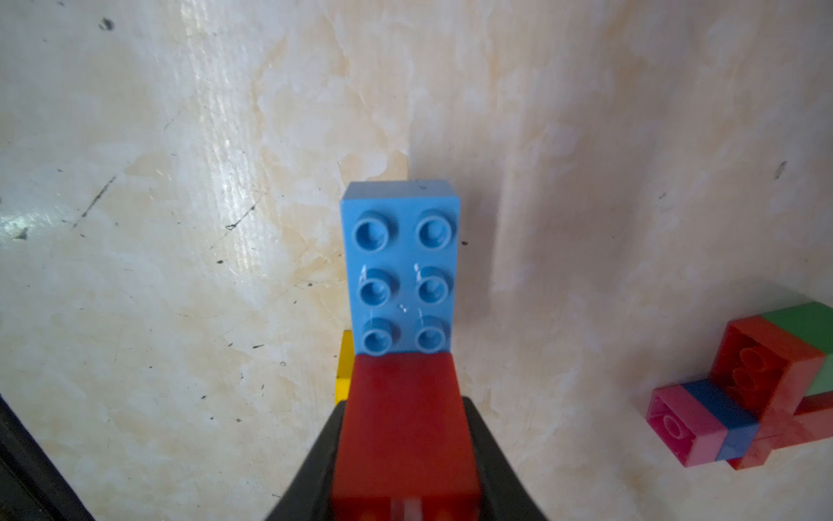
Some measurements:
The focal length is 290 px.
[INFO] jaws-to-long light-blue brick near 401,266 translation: left: 0.002 m / up: 0.048 m / forward: 0.008 m
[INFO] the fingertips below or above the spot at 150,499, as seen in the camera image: above
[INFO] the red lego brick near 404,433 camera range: 0.071 m
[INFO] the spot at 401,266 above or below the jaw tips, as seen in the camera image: above
